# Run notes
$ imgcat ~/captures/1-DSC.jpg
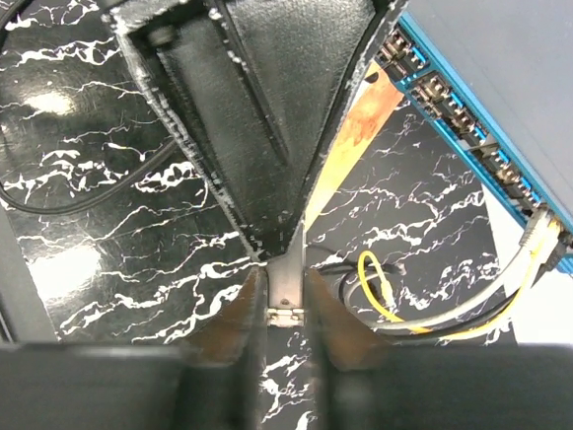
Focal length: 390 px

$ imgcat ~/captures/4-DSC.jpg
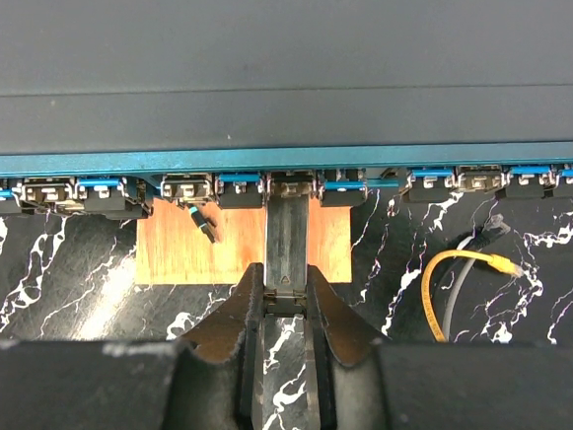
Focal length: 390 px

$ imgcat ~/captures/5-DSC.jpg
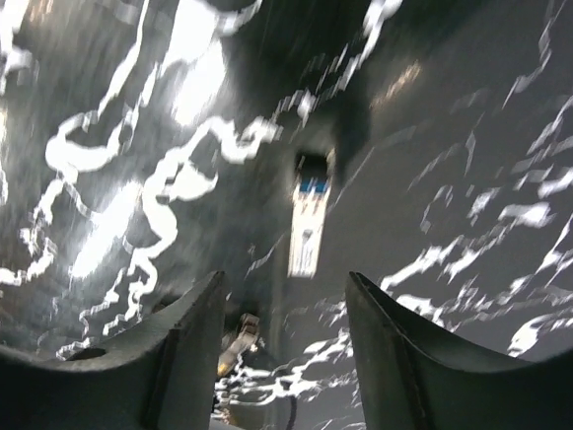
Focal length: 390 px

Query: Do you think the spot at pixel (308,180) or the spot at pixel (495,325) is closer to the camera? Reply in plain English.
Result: Of the spot at pixel (308,180) and the spot at pixel (495,325), the camera is closer to the spot at pixel (308,180).
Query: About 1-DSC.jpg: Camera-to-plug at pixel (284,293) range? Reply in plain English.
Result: The plug at pixel (284,293) is at a depth of 14 cm.
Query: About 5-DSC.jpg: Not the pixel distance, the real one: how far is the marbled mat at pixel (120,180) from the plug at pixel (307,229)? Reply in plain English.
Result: The direct distance between the marbled mat at pixel (120,180) and the plug at pixel (307,229) works out to 8 cm.
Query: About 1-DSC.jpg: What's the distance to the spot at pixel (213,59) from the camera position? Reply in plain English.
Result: The distance between the lens and the spot at pixel (213,59) is 10 cm.
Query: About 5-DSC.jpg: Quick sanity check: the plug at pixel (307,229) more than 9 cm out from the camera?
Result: yes
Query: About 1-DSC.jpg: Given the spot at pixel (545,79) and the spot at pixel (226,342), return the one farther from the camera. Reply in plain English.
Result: As for the spot at pixel (545,79) and the spot at pixel (226,342), the farther away is the spot at pixel (545,79).
